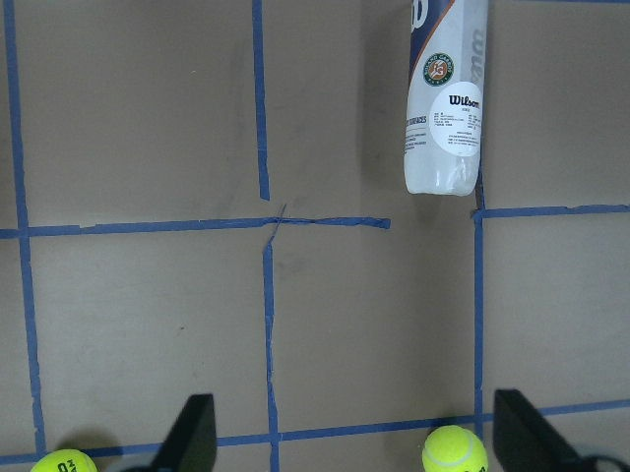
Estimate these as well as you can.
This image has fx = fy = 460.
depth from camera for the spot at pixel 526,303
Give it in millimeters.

It's 530 mm away.

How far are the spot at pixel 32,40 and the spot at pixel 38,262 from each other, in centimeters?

It comes to 22.0 cm.

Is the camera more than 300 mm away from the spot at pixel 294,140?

Yes

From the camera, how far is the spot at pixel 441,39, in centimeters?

The depth is 42.9 cm.

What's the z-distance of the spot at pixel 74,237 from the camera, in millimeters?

The depth is 467 mm.

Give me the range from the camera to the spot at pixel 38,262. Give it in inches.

18.3 in, roughly.

